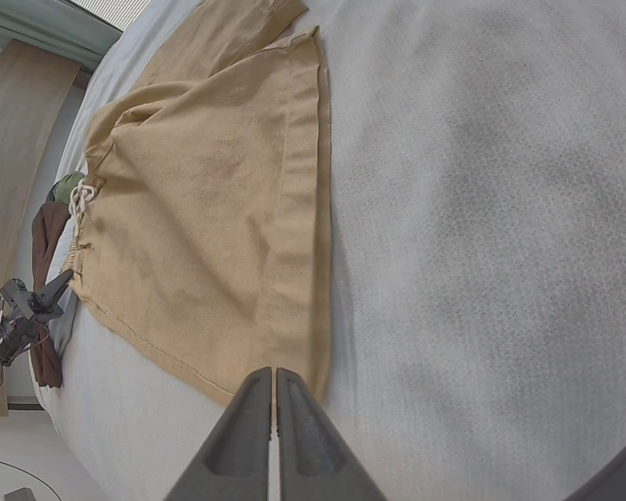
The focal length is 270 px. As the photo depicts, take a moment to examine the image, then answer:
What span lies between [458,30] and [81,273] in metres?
0.496

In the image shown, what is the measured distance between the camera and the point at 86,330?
0.302 m

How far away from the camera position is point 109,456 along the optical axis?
22.1 centimetres

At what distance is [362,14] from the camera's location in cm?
13.7

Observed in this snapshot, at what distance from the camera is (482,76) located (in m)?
0.097

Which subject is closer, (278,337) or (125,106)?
(278,337)

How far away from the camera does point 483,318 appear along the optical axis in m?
0.092

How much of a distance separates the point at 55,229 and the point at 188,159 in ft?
1.513

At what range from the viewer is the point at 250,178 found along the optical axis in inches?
6.26

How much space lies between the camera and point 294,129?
0.147m

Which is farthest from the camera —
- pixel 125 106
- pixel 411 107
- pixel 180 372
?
pixel 125 106

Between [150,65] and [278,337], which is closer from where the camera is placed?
[278,337]

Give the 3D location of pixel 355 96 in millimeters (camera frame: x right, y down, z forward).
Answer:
(26, -84, 134)

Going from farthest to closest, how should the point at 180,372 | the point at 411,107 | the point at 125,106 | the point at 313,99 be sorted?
the point at 125,106
the point at 180,372
the point at 313,99
the point at 411,107

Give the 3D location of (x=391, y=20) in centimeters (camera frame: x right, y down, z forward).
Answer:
(5.2, -13.4, 12.5)

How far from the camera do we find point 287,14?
16.2cm

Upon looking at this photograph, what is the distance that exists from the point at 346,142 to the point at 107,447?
411 millimetres

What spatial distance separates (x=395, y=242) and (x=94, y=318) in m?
0.387

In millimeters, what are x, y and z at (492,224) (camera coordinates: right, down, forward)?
(69, -9, 94)

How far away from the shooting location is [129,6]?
2.295 feet

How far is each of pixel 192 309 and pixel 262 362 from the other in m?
0.083

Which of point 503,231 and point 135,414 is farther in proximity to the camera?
point 135,414

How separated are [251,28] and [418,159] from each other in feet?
0.581
